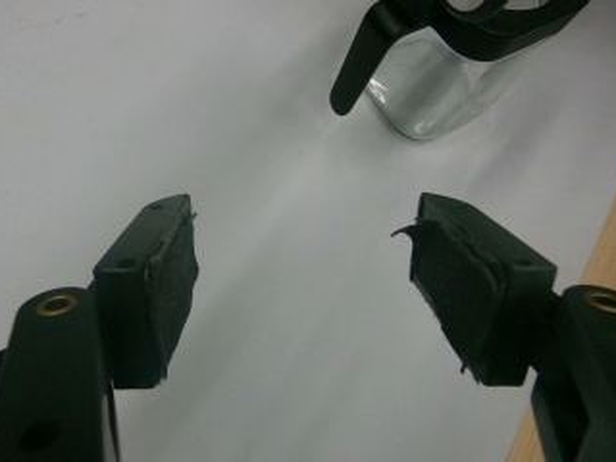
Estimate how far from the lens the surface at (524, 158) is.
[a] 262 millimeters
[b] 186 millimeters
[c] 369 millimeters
[a]
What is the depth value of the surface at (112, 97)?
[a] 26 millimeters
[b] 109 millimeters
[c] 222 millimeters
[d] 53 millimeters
[c]
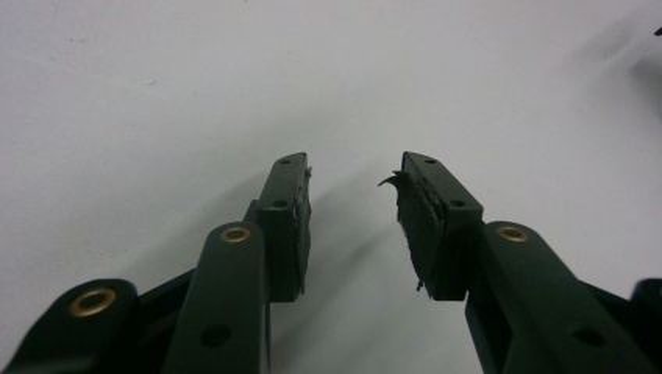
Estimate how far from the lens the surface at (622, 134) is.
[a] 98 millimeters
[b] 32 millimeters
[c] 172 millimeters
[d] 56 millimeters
[c]
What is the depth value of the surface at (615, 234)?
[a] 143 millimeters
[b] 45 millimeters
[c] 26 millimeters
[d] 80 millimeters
[a]
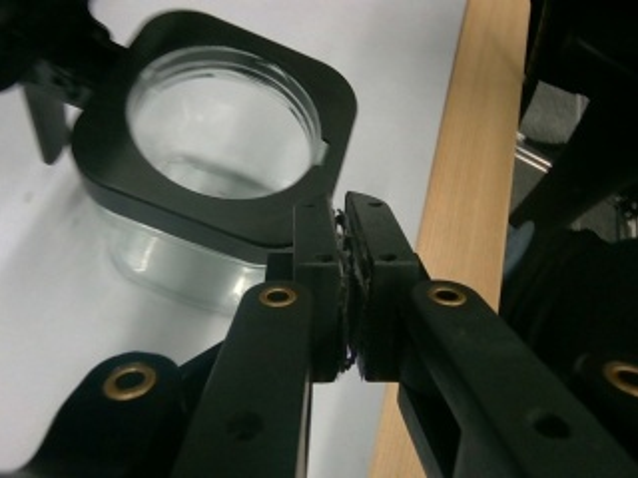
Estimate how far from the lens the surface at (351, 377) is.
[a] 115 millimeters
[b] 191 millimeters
[b]
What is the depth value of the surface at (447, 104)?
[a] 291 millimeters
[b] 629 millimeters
[a]
